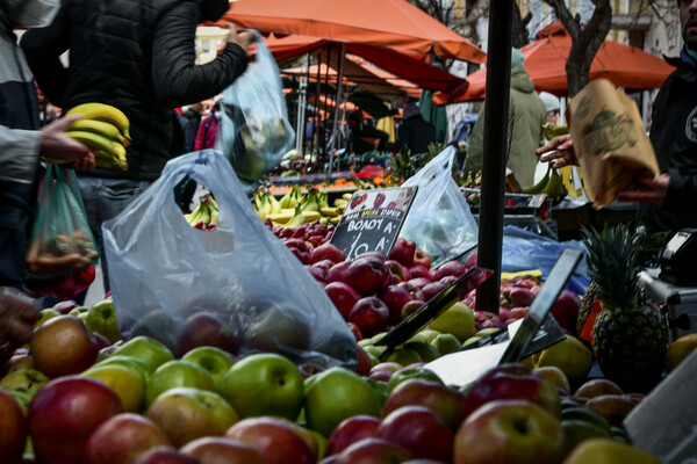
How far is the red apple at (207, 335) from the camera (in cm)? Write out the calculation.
Edges: (177, 339), (238, 339)
True span ≈ 15.0 cm
Apparent span = 238 - 177 = 61 px
Focal length ≈ 730 px
Depth = focal length * true span / apparent span = 730 * 15.0 / 61 = 179.5 cm
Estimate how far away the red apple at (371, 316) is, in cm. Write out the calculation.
Edges: (357, 301), (385, 326)
True span ≈ 13.2 cm
Apparent span = sqrt((385 - 357)^2 + (326 - 301)^2) = 38 px
Depth = focal length * true span / apparent span = 730 * 13.2 / 38 = 253.6 cm
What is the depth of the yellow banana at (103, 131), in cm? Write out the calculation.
Edges: (69, 128), (129, 142)
True span ≈ 26.7 cm
Apparent span = sqrt((129 - 69)^2 + (142 - 128)^2) = 62 px
Depth = focal length * true span / apparent span = 730 * 26.7 / 62 = 314.4 cm
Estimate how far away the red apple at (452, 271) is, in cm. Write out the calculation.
Edges: (435, 273), (466, 269)
True span ≈ 15.2 cm
Apparent span = sqrt((466 - 435)^2 + (273 - 269)^2) = 31 px
Depth = focal length * true span / apparent span = 730 * 15.2 / 31 = 357.9 cm
